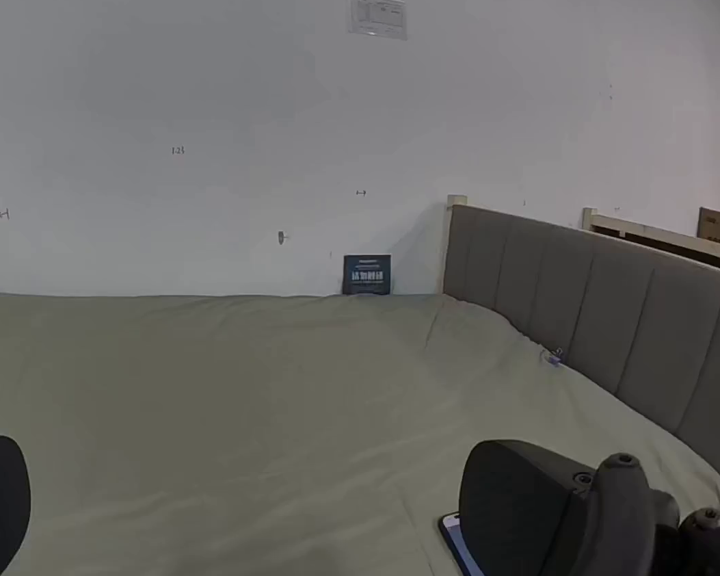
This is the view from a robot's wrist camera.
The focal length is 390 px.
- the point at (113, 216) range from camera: 104 cm
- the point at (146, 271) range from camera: 112 cm
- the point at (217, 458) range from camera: 49 cm
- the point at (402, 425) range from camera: 63 cm
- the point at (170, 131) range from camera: 103 cm
